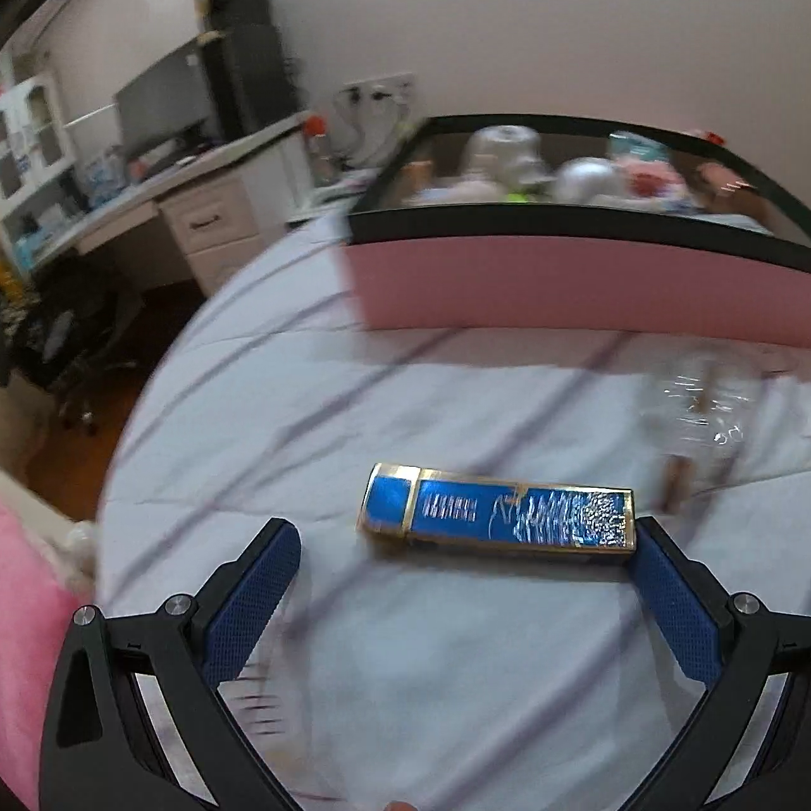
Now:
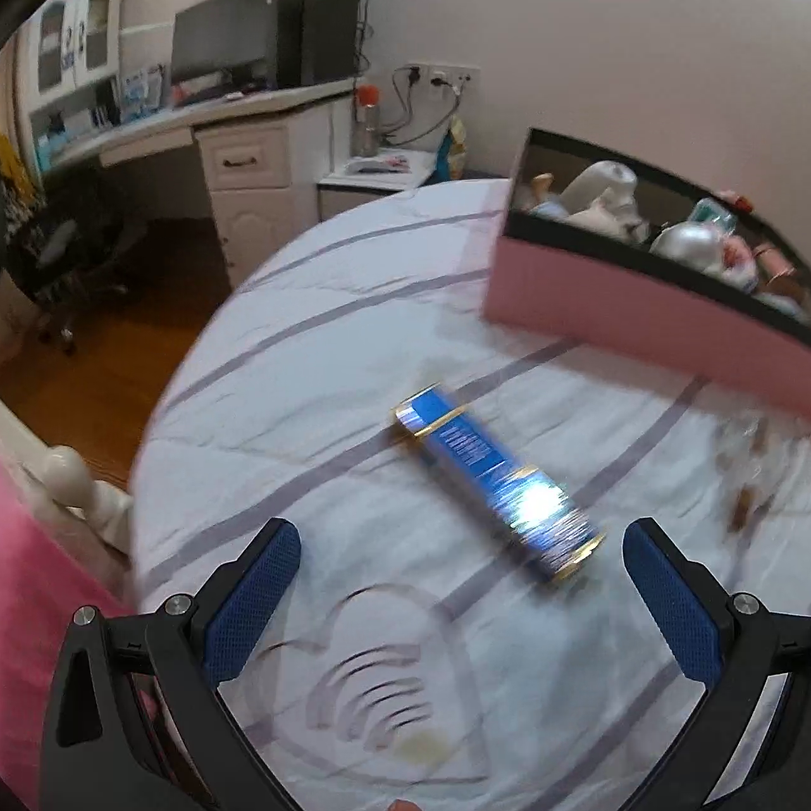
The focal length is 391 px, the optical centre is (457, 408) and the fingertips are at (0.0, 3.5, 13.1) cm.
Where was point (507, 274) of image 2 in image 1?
[363, 280]
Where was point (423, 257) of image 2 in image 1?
[313, 283]
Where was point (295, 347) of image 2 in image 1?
[193, 402]
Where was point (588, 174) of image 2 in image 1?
[469, 145]
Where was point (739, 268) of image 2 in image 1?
[662, 193]
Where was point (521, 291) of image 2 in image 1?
[389, 291]
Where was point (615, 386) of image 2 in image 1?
[499, 370]
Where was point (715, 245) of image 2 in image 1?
[616, 174]
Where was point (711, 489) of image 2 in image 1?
[637, 466]
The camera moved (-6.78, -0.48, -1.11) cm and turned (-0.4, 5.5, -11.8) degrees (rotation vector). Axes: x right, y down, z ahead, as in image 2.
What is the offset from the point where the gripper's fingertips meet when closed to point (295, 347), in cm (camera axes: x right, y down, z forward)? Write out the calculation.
In image 1: (193, 402)
Lens distortion: too large to triangulate
Depth ≈ 15.6 cm
Right of the camera ≈ -6.9 cm
Down from the camera ≈ -2.6 cm
Offset = (right, down, depth) - fingertips = (-6.9, -2.6, 15.6) - (0.0, 3.5, 13.1) = (-6.9, -6.1, 2.5) cm
Between the fingers? no
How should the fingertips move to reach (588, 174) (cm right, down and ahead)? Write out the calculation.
In image 1: (469, 145)
Lens distortion: too large to triangulate
Depth ≈ 23.2 cm
Right of the camera ≈ 9.4 cm
Down from the camera ≈ -16.8 cm
Offset = (right, down, depth) - fingertips = (9.4, -16.8, 23.2) - (0.0, 3.5, 13.1) = (9.4, -20.3, 10.1) cm
Between the fingers? no
